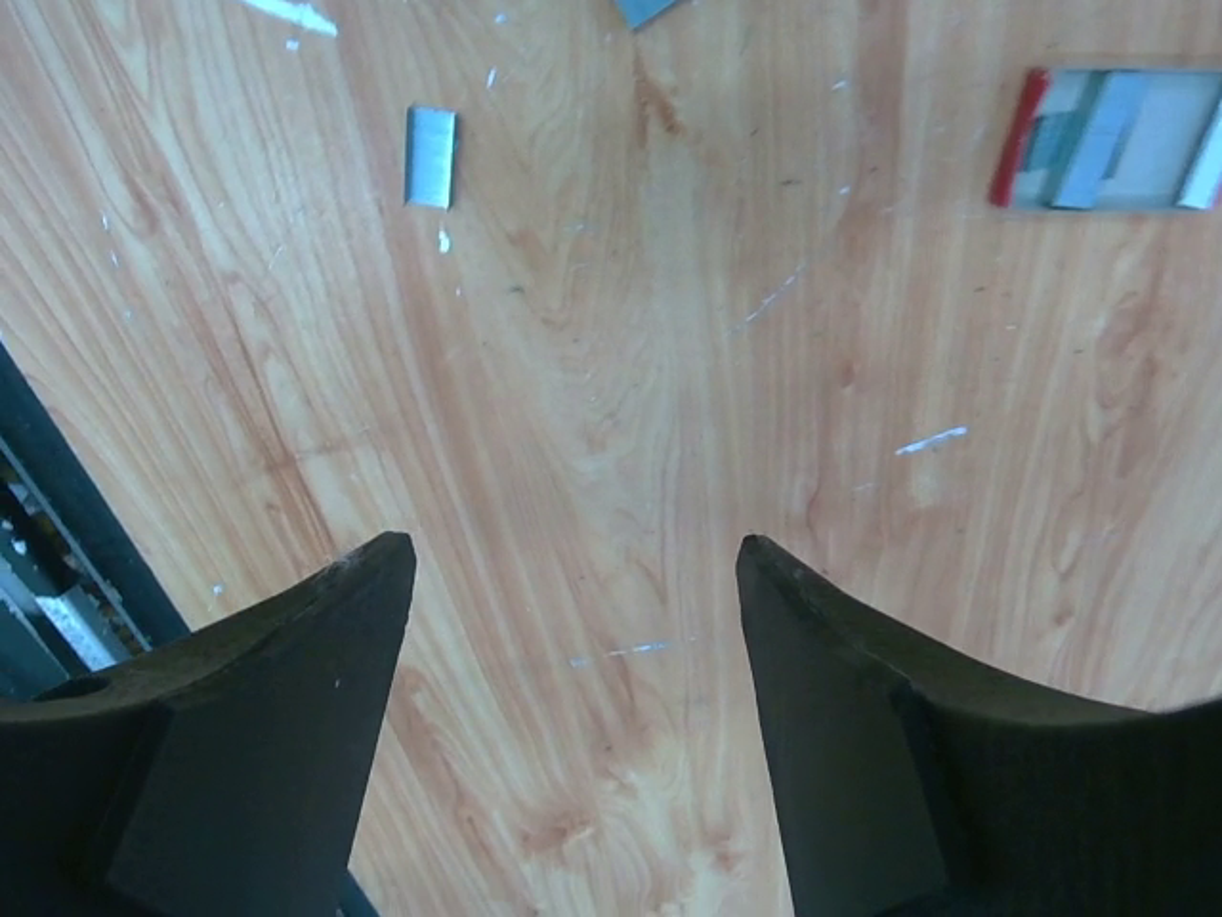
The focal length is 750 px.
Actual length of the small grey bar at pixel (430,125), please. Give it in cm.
2.6 cm
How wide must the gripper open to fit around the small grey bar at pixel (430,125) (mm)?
12 mm
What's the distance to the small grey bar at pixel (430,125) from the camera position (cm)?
19.9 cm
